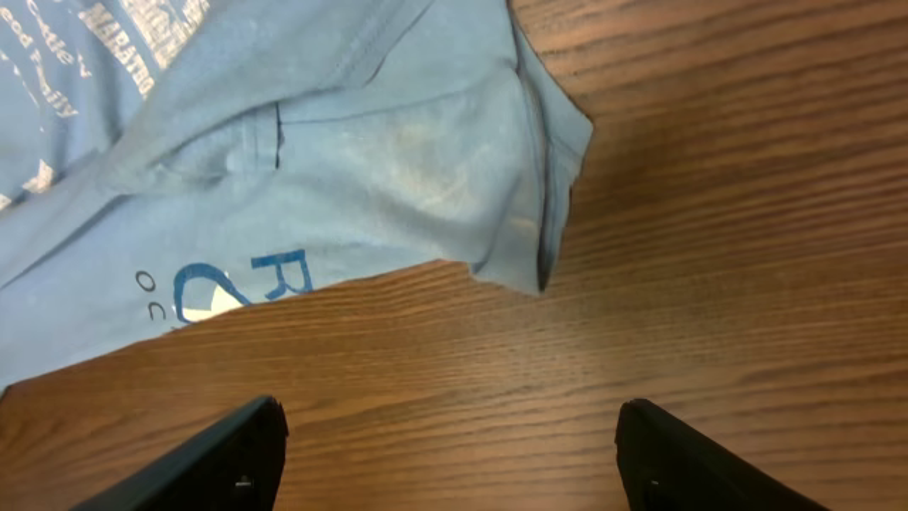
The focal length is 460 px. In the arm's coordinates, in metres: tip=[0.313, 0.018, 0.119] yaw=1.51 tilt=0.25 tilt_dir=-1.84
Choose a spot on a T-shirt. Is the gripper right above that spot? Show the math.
T-shirt: at (266, 149)
Where the gripper would land: (517, 237)
Error right in the picture ≈ -0.127 m
Error up in the picture ≈ 0.031 m
Picture right, in the arm's axes = (cos(yaw), sin(yaw)) = (cos(1.51), sin(1.51)) = (0.061, 0.998)
Picture up, in the arm's axes = (-sin(yaw), cos(yaw)) = (-0.998, 0.061)
Move = error right × picture right + error up × picture up = -0.127 × (0.061, 0.998) + 0.031 × (-0.998, 0.061) = (-0.039, -0.125) m
New position = tip + move = (0.313, 0.018) + (-0.039, -0.125) = (0.274, -0.107) m
Length of the move = √((-0.039)² + (-0.125)²) = 0.131 m
Lined up (within 0.02 m)? 0.131 ≥ 0.02, so no
